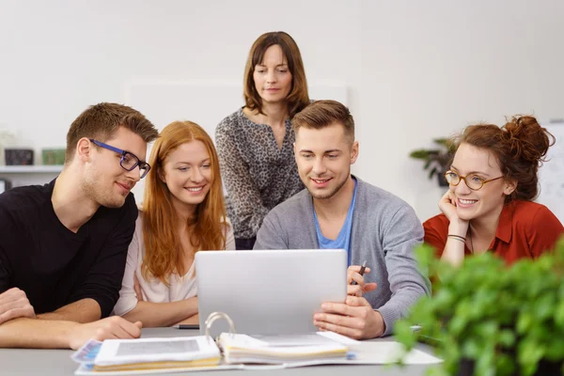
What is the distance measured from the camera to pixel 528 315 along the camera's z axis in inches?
22.0

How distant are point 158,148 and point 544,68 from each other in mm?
3543

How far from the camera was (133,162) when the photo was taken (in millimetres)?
2074

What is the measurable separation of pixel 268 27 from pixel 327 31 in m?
0.42

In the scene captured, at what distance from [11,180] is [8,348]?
2995 mm

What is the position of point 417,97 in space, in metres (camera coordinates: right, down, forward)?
(0.99, -0.66, 4.71)

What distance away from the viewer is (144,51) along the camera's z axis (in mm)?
4414

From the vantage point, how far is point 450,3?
15.5 feet

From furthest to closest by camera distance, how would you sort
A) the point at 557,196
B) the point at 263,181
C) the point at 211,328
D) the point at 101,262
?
the point at 557,196, the point at 263,181, the point at 101,262, the point at 211,328

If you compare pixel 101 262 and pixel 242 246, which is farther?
pixel 242 246

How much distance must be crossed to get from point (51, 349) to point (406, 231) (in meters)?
1.09

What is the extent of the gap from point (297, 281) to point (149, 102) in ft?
10.1

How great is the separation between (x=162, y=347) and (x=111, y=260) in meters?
0.82

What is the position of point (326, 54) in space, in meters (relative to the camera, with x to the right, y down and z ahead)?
(0.32, -0.94, 4.59)

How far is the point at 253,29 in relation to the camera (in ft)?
14.9

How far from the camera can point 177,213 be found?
7.98 ft

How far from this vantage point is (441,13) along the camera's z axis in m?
4.71

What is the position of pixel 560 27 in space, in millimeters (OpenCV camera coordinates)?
(2097, -1206, 4871)

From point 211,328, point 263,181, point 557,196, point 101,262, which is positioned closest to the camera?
point 211,328

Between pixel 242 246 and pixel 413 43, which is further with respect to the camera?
pixel 413 43

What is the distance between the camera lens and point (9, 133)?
4234 mm

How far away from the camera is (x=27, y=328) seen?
156 cm
